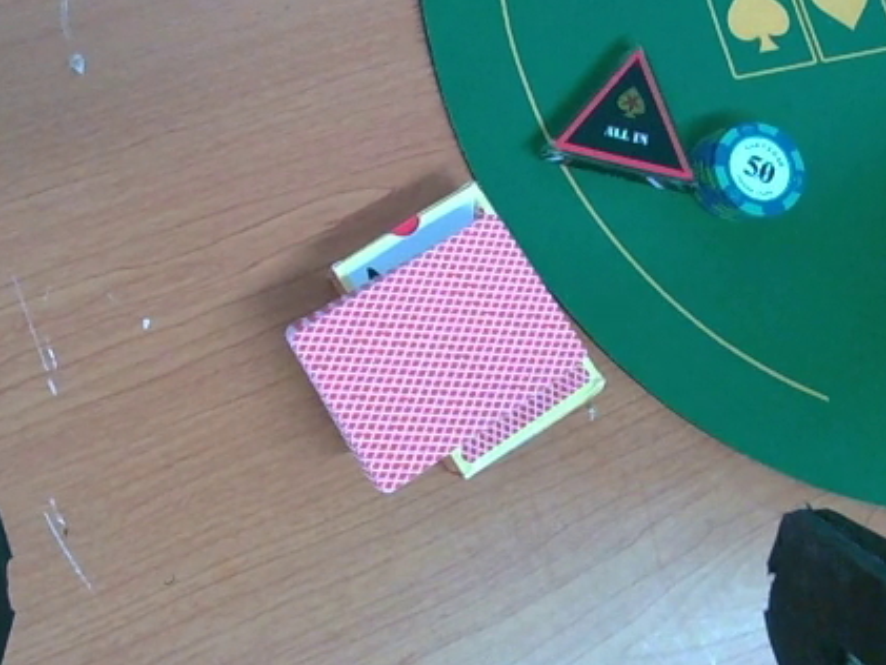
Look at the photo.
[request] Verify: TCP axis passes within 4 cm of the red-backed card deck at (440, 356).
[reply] No.
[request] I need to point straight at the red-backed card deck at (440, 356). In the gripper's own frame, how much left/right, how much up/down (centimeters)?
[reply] right 1.8 / down 8.0
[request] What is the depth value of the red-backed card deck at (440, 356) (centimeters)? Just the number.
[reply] 29.0
